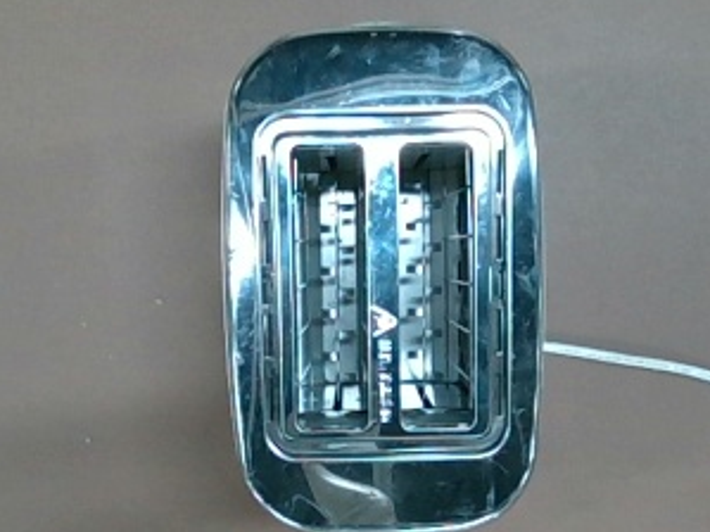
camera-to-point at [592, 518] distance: 63.1 cm
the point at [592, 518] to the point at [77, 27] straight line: 48.6 cm
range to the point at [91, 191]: 62.6 cm
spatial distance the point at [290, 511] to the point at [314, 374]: 7.0 cm
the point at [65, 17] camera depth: 62.5 cm
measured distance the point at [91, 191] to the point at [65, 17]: 11.5 cm
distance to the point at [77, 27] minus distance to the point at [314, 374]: 15.9 cm
